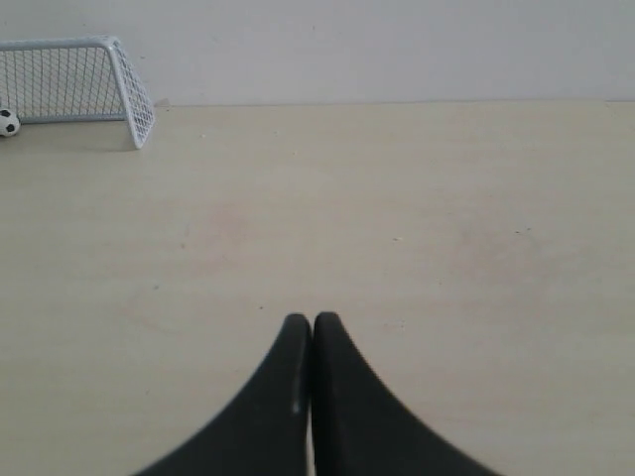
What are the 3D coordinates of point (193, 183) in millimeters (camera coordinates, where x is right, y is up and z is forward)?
(-128, 36, 515)

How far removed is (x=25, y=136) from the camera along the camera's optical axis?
61.7 cm

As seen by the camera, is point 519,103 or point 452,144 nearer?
point 452,144

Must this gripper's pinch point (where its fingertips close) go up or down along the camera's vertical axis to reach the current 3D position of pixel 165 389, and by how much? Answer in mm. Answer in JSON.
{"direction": "down", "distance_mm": 78}

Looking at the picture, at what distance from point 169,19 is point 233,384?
475mm

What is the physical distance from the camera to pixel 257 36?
2.027 feet

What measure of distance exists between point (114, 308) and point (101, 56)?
1.208ft

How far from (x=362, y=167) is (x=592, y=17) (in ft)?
1.131

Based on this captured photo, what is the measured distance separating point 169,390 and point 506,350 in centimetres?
22.2

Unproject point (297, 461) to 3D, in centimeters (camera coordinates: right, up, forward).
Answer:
(-0.2, -3.1, 6.2)

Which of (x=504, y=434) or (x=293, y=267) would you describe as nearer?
(x=504, y=434)

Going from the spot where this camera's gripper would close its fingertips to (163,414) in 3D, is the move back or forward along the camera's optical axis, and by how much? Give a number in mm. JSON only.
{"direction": "forward", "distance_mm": 181}

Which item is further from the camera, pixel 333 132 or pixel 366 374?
pixel 333 132

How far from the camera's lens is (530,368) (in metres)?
0.318

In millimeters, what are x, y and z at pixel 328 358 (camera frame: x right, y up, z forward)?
(2, -27, 93)

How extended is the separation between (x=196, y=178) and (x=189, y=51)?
20.8cm

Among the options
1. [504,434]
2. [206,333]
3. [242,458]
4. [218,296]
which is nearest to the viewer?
[242,458]

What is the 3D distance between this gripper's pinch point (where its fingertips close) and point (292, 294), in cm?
26.1

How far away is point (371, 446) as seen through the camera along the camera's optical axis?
66 millimetres

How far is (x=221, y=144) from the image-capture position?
586 millimetres

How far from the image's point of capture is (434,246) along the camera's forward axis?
42.0 cm

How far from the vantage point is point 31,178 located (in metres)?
0.532

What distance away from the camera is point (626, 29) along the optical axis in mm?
603

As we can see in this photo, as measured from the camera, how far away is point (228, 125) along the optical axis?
629mm

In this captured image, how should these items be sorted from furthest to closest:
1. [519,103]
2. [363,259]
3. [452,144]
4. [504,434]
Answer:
1. [519,103]
2. [452,144]
3. [363,259]
4. [504,434]

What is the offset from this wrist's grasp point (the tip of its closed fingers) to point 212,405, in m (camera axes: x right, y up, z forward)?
(-0.063, -0.084, 0.184)

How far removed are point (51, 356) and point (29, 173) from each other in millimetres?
284
